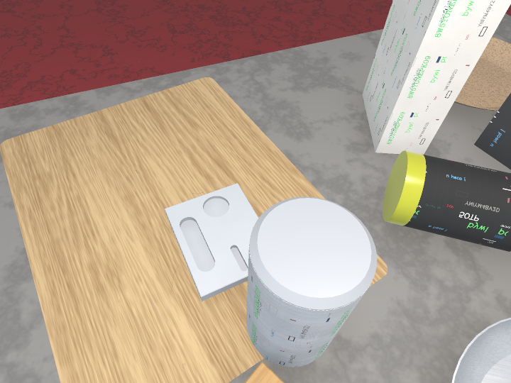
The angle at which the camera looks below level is 51 deg.
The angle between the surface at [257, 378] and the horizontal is 0 deg.
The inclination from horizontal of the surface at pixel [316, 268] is 0 deg.
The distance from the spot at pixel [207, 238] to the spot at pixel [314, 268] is 6 in.
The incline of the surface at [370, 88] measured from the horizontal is 90 deg.
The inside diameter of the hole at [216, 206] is 1 in.
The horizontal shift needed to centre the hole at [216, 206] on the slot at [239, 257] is 2 in.
